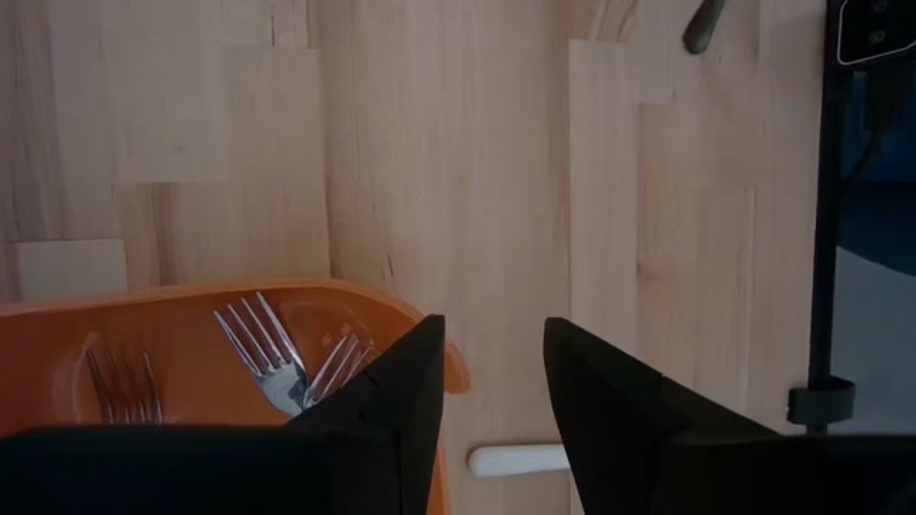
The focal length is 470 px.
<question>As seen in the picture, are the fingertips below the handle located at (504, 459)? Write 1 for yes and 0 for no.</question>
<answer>0.</answer>
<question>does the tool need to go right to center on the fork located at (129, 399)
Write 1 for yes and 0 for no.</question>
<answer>0</answer>
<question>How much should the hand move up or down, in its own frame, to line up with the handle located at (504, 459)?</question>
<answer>Down: 14.8 cm.</answer>
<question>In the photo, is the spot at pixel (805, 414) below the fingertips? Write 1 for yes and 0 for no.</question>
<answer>1.</answer>
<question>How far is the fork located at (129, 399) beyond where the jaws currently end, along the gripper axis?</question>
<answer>8.4 cm.</answer>
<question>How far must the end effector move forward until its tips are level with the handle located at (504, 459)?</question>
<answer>12.1 cm.</answer>
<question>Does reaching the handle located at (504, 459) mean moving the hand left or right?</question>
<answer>Right.</answer>
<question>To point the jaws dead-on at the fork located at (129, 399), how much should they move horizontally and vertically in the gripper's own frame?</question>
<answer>Left: 16.7 cm; down: 8.0 cm.</answer>
